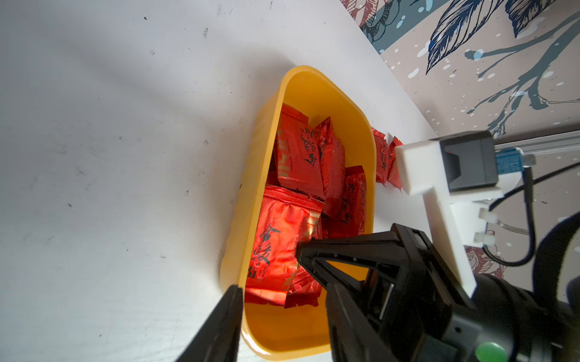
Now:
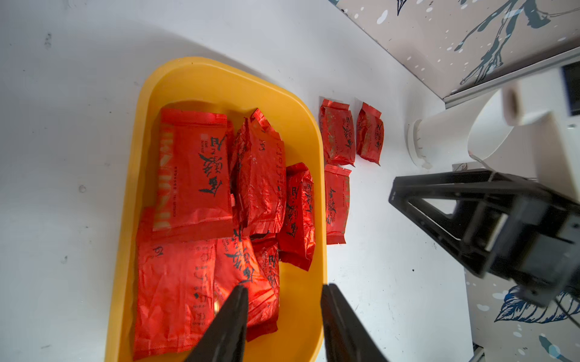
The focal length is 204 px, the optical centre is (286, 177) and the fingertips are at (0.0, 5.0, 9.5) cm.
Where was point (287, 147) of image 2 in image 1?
[346, 152]
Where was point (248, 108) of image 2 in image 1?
[325, 116]
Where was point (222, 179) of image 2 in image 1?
[316, 157]
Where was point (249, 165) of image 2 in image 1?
[330, 155]
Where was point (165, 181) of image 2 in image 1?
[283, 145]
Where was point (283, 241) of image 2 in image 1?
[335, 228]
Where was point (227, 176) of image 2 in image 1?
[318, 156]
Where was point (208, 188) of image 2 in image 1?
[309, 160]
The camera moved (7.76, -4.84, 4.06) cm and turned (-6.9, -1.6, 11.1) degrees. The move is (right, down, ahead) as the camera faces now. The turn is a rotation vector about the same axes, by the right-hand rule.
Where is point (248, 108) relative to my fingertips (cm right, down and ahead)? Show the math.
In image 1: (325, 116)
Lens distortion: small
Corrected for the turn = (325, 116) rotated by (6.9, 1.6, -11.1) degrees = (317, 80)
Shift in x = 317 − 248 = 69 px
Pixels from centre = 317 − 286 = 31 px
Depth = (focal length × move right − pixels from centre × move ahead) / shift = (204 × 7.76 − 31 × 4.06) / 69 = (1583.04 − 125.86) / 69 = 1457.18 / 69 = 21.1 cm
Right of the camera ≈ -3.9 cm
Down from the camera ≈ -6.6 cm
Offset = (right, down, depth) − fingertips = (-3.9, -6.6, 21.1) − (0.0, 5.0, 9.5) = (-3.9, -11.6, 11.6) cm
Between the fingers? no
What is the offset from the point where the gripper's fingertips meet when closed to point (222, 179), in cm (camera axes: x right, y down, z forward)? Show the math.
In image 1: (316, 157)
Lens distortion: small
Corrected for the turn = (316, 157) rotated by (6.9, 1.6, -11.1) degrees = (316, 126)
Shift in x = 316 − 222 = 94 px
Pixels from centre = 316 − 286 = 30 px
Depth = (focal length × move right − pixels from centre × move ahead) / shift = (204 × 7.76 − 30 × 4.06) / 94 = (1583.04 − 121.8) / 94 = 1461.24 / 94 = 15.5 cm
Right of the camera = (x − centre x) × depth / focal length = (222 − 286) × 15.5 / 204 = -4.9 cm
Down from the camera = (y − centre y) × depth / focal length = (179 − 177) × 15.5 / 204 = 0.2 cm
Offset = (right, down, depth) − fingertips = (-4.9, 0.2, 15.5) − (0.0, 5.0, 9.5) = (-4.9, -4.8, 6.0) cm
Between the fingers? no
